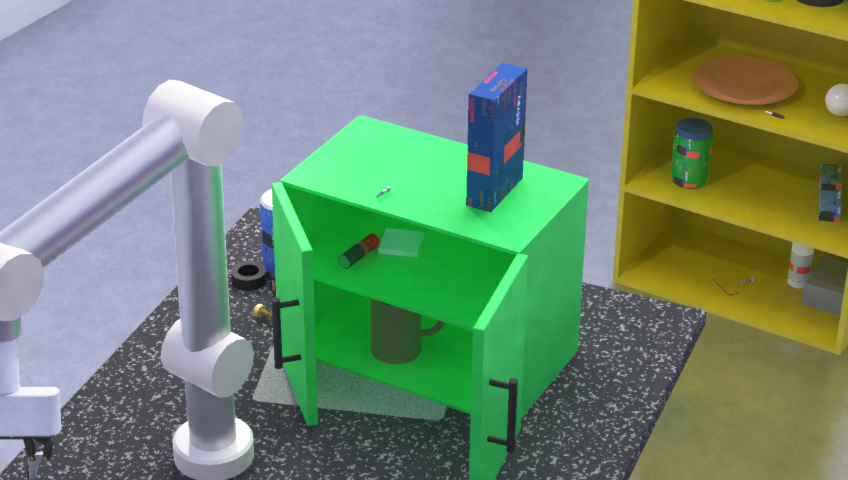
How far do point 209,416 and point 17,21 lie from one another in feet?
11.46

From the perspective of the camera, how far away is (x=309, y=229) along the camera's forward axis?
8.494 feet

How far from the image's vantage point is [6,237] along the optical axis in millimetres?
2051

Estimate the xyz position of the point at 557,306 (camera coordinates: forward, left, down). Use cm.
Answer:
(252.0, -18.0, 9.0)

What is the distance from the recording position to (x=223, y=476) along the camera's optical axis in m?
2.39

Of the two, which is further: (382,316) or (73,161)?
(73,161)

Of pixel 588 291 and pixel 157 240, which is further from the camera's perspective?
pixel 157 240

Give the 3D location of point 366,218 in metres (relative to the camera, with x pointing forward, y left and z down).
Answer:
(2.670, 0.082, -0.031)

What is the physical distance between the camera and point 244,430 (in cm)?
243.3

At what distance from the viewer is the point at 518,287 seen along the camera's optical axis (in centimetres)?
232.3

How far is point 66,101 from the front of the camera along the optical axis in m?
5.25

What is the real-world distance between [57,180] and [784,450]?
6.710 feet

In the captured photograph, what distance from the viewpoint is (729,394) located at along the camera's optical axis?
4.13 m

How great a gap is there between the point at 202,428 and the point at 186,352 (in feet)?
0.38

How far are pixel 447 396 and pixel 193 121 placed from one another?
0.62 meters

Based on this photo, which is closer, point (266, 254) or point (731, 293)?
point (266, 254)

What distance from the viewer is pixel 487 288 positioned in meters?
2.52

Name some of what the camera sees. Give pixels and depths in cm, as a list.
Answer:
- tile (401, 242): 260.2 cm
- box (496, 136): 237.1 cm
